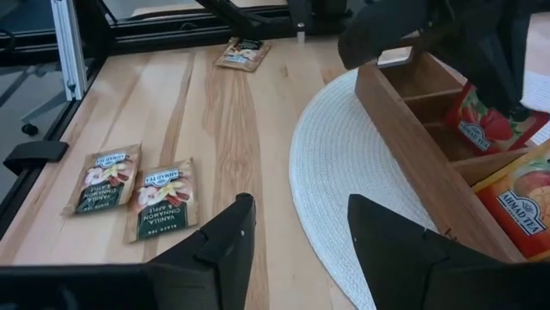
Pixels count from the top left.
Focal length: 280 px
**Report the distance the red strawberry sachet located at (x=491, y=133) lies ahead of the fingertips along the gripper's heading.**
127 mm

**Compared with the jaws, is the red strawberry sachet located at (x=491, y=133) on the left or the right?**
right

